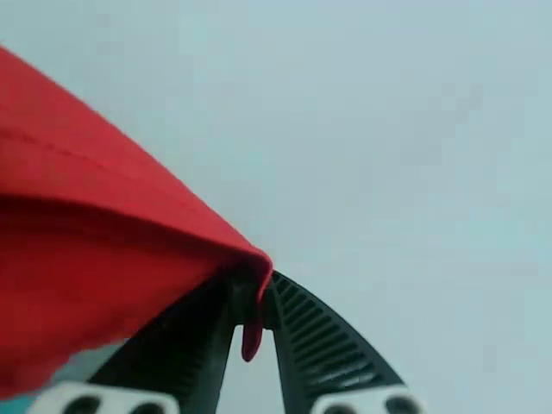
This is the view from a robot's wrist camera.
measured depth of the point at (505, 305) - 438 millimeters
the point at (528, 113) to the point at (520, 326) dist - 236 millimeters
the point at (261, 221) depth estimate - 449 millimeters
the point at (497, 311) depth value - 439 millimeters
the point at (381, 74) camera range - 433 millimeters
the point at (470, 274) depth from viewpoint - 436 millimeters
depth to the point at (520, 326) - 440 millimeters
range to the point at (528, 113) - 418 millimeters
